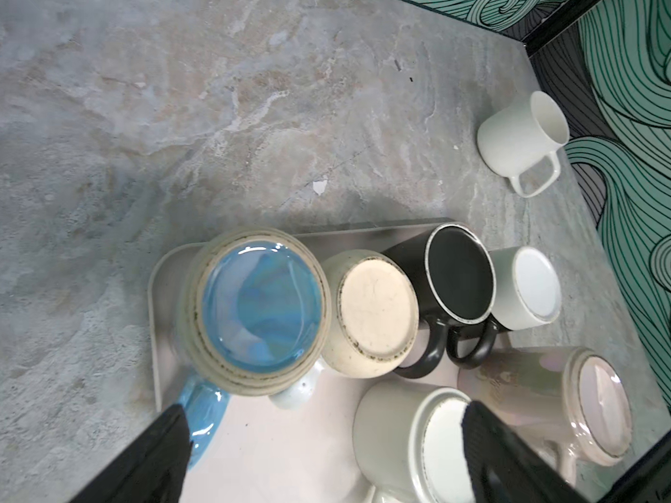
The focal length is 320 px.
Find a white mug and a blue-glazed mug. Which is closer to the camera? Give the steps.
White mug: pixel (517, 142), depth ≈ 45.0 cm
Blue-glazed mug: pixel (264, 305), depth ≈ 17.2 cm
Depths: 17.2 < 45.0
Answer: blue-glazed mug
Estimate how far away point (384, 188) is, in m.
0.39
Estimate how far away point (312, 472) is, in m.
0.26
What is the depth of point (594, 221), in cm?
65.9
